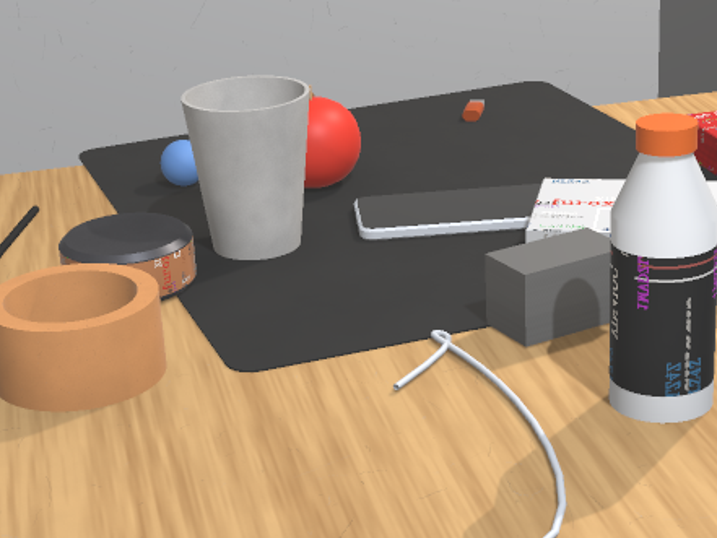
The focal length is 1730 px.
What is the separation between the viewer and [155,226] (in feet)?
3.61

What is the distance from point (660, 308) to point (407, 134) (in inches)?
20.88

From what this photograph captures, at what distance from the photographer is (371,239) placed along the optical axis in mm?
1154

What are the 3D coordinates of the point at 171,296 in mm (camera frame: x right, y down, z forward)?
(-117, 17, 1078)

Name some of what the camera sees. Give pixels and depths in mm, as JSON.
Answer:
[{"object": "cup", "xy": [251, 161], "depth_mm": 1099}]

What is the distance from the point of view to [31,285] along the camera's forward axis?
993 mm

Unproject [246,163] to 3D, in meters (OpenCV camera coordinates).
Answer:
(-0.071, -0.067, 1.099)

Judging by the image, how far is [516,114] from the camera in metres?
1.40

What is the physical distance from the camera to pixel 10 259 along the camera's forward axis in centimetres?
116.2

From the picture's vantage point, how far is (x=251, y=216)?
1117 mm

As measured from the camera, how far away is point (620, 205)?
87.0 centimetres

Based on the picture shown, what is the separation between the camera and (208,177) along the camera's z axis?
1116 mm

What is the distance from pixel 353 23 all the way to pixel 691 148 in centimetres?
80.1
